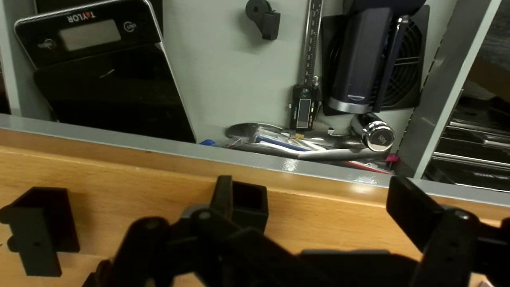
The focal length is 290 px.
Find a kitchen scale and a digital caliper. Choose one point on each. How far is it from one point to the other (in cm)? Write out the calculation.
Kitchen scale: pixel (103, 84), depth ≈ 34.5 cm
Digital caliper: pixel (309, 67), depth ≈ 37.4 cm
Offset across the image ≈ 25.0 cm
Depth offset = 37.4 - 34.5 = 2.9 cm
Straight-line distance = √(offset across the image² + depth offset²) = √(25.0² + 2.9²) = 25.2 cm
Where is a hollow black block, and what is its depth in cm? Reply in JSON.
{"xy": [250, 211], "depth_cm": 24.7}
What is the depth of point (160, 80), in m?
0.350
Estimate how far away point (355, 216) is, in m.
0.297
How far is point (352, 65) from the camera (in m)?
0.331
